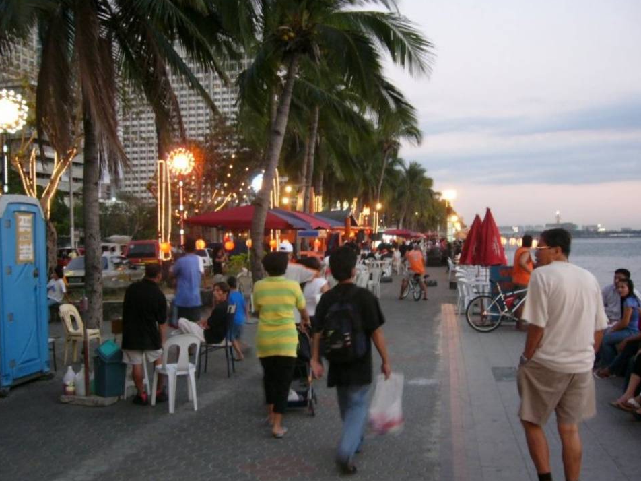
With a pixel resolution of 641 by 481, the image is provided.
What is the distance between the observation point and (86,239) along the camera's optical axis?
1104 centimetres

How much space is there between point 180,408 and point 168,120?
5.78 metres

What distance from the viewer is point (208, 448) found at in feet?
20.8

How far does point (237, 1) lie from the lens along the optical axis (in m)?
13.3

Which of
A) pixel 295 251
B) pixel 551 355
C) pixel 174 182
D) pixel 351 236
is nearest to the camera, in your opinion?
pixel 551 355

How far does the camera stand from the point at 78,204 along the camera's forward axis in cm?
7754

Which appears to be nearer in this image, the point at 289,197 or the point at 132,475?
the point at 132,475

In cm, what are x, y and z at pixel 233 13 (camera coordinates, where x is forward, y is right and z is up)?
(1314, -160, 415)

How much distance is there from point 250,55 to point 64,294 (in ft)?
21.5

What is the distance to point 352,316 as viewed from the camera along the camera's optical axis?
17.9 feet

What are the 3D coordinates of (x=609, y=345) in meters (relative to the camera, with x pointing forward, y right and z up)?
(8.93, 3.61, -1.31)

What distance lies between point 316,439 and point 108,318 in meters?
10.2

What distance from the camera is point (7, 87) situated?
23.5 meters

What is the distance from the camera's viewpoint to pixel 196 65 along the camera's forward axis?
1364 centimetres

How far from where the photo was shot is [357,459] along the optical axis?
593 centimetres

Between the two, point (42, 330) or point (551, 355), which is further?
point (42, 330)

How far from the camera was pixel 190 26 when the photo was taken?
39.1 feet

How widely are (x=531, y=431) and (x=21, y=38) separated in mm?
9445

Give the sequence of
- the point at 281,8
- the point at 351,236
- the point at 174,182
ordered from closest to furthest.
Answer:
the point at 281,8 < the point at 351,236 < the point at 174,182

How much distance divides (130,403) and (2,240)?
99.3 inches

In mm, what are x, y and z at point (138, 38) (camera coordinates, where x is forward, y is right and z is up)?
(11754, -2983, 3303)

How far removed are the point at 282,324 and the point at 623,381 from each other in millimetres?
4608
